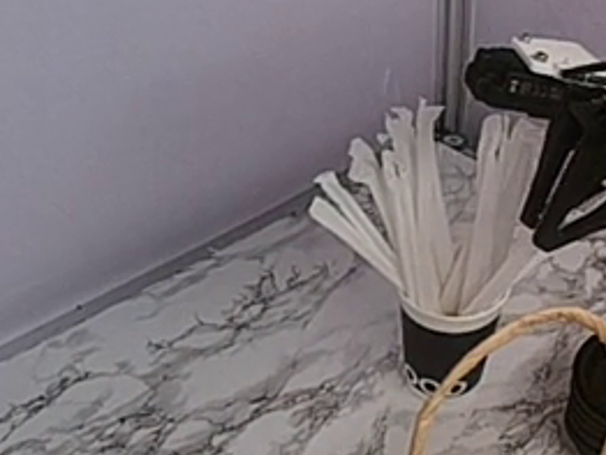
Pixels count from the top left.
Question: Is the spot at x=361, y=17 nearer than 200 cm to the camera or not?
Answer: yes

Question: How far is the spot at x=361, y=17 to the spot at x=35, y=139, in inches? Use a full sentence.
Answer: The vector from the spot at x=361, y=17 to the spot at x=35, y=139 has a length of 15.7 in.

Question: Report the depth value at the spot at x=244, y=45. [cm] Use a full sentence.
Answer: The spot at x=244, y=45 has a depth from the camera of 76.0 cm.

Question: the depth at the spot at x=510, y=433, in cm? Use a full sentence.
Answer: The range from the camera to the spot at x=510, y=433 is 59.6 cm.

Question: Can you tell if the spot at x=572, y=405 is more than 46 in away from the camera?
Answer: no

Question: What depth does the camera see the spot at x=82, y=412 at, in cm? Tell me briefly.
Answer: The spot at x=82, y=412 is at a depth of 63.2 cm.

